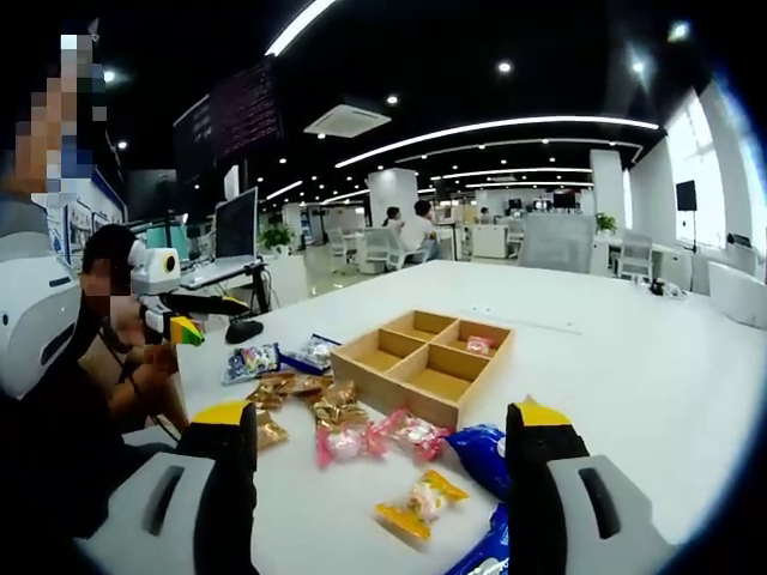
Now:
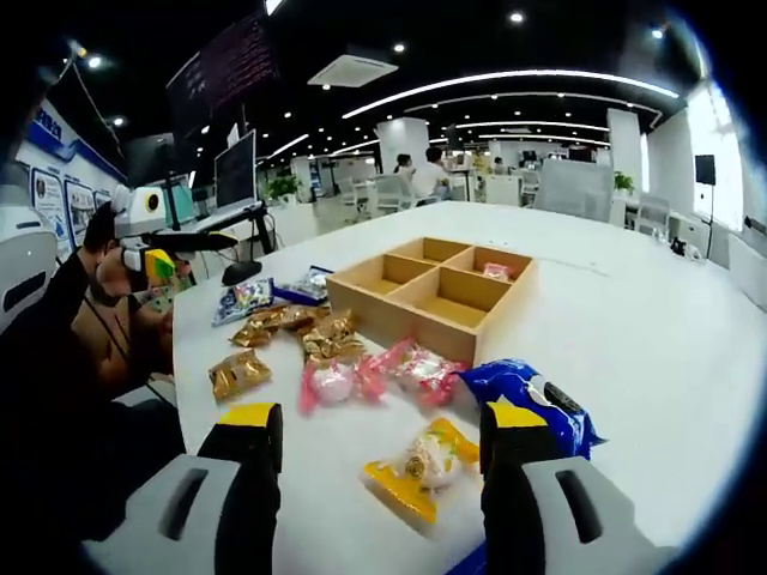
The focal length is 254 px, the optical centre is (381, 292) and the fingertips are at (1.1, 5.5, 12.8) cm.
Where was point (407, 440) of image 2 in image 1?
[405, 487]
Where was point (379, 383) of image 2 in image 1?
[381, 445]
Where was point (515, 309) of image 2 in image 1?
[494, 378]
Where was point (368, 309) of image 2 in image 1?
[368, 382]
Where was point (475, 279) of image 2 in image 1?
[459, 355]
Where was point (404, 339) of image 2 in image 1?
[400, 408]
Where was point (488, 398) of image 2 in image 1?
[466, 456]
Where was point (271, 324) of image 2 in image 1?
[282, 390]
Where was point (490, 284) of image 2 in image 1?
[472, 359]
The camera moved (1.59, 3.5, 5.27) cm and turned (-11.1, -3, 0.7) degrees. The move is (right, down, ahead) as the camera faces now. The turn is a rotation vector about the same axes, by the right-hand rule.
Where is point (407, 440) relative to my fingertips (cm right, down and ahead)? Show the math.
In image 1: (405, 487)
Lens distortion: too large to triangulate
Depth by eye: about 15.4 cm
Right of the camera: about 1.8 cm
Down from the camera: about 10.3 cm
From the fingertips = (right, down, depth) - fingertips = (1.8, 10.3, 15.4) - (1.1, 5.5, 12.8) = (0.7, 4.8, 2.6) cm
If I closed now, would that point be between the fingertips? no
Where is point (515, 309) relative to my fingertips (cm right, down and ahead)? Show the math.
In image 1: (494, 378)
Lens distortion: too large to triangulate
Depth by eye: about 25.9 cm
Right of the camera: about 15.3 cm
Down from the camera: about 2.0 cm
From the fingertips = (right, down, depth) - fingertips = (15.3, 2.0, 25.9) - (1.1, 5.5, 12.8) = (14.2, -3.5, 13.1) cm
If I closed now, would that point be between the fingertips? no
